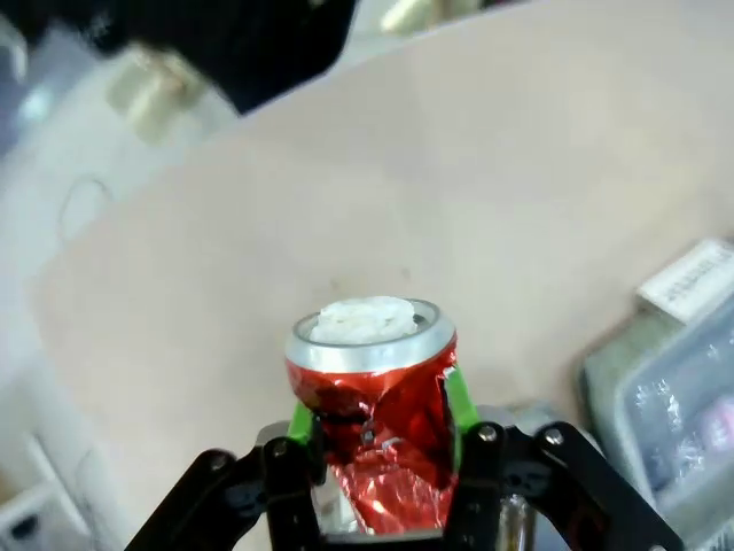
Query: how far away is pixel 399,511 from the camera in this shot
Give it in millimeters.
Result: ~120 mm
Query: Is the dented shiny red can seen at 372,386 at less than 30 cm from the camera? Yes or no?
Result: Yes
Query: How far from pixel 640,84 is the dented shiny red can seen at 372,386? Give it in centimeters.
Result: ~42.6 cm
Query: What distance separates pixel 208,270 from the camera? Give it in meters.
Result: ~0.343 m
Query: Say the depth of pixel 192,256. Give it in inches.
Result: ~13.5 in
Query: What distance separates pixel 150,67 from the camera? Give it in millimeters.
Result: ~1220 mm
